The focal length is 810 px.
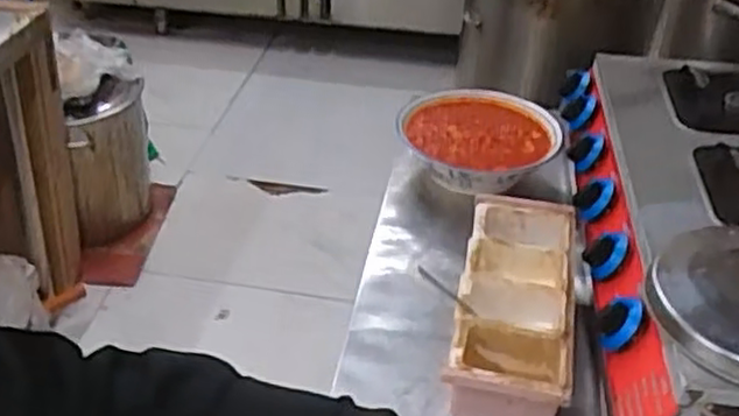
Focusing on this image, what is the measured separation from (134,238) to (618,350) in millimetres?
1624

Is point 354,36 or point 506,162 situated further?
point 354,36

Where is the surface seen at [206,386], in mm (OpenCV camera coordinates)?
(-76, 83, 376)

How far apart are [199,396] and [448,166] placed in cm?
73.7

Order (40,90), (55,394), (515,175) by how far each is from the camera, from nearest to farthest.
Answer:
1. (55,394)
2. (515,175)
3. (40,90)

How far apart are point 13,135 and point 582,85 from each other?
3.844 feet

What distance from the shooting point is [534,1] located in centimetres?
170.7

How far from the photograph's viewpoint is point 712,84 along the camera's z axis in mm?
1128

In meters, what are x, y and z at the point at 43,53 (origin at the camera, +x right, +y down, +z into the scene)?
(-0.679, -0.323, 1.664)

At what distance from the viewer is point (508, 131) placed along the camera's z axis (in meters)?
1.139

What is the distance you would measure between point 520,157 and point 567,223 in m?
0.132

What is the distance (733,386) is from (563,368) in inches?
5.90

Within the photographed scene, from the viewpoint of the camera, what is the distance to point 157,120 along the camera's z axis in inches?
106.40

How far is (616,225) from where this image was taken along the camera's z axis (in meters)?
0.933

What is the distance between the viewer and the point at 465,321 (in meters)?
0.813

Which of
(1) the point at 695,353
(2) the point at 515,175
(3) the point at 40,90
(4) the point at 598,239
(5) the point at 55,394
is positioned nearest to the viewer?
(5) the point at 55,394

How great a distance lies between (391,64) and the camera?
9.483 ft

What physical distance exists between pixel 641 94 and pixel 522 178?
0.441m

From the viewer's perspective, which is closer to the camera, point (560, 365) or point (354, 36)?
point (560, 365)

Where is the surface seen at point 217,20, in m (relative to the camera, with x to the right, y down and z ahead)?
(-0.539, -0.665, 2.855)

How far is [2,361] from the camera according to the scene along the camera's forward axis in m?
0.345

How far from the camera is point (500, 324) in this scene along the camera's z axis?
2.703 feet

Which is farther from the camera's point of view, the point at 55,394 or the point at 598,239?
the point at 598,239
